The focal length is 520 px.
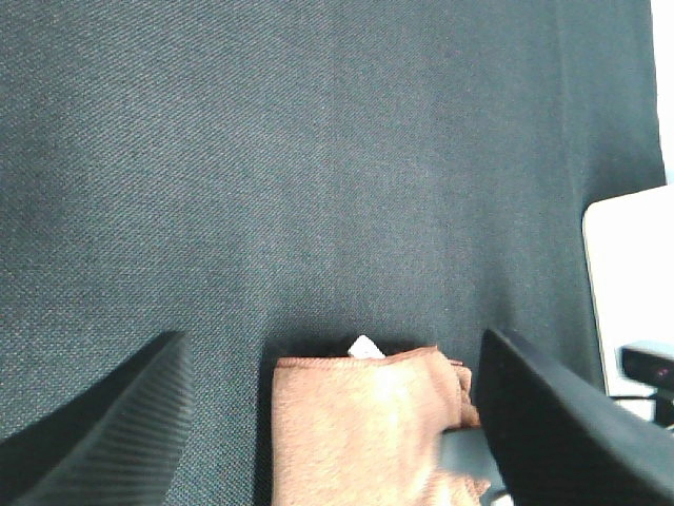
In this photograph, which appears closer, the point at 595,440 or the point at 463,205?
the point at 595,440

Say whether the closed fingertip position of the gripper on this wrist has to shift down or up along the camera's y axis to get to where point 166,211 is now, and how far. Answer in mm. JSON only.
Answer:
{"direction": "up", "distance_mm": 41}

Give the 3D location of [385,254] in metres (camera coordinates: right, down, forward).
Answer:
(0.034, 0.016, 0.345)

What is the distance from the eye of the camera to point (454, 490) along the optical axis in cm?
29.5

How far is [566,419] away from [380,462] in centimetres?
19.8

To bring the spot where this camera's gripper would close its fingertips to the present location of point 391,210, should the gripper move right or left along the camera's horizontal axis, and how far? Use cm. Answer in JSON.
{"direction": "right", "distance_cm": 3.8}

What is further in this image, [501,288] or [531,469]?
[501,288]

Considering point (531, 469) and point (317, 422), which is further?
point (317, 422)

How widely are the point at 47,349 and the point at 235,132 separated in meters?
0.14

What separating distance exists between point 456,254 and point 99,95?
265mm

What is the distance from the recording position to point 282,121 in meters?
0.30

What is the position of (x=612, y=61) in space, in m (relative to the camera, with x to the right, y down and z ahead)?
(0.322, -0.195, 0.609)

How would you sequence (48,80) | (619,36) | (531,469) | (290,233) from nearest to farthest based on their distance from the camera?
1. (531,469)
2. (48,80)
3. (290,233)
4. (619,36)

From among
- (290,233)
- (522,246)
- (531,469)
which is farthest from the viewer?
(522,246)

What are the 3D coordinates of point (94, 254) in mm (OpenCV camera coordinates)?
(-105, 11, 228)

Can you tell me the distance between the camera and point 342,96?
33.2cm

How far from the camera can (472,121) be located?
42.1 centimetres

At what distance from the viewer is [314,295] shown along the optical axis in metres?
0.30

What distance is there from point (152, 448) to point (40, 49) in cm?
19.5

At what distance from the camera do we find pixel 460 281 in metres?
0.39

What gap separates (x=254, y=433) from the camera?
0.878 ft

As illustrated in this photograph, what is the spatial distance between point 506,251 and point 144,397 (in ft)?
1.26

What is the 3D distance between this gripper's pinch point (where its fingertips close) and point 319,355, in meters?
0.18

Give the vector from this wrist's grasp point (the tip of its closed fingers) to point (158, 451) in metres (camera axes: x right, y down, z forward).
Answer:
(-0.033, 0.010, -0.022)

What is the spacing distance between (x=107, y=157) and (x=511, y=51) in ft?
1.22

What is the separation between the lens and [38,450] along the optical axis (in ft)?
0.23

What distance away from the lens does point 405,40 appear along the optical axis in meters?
0.38
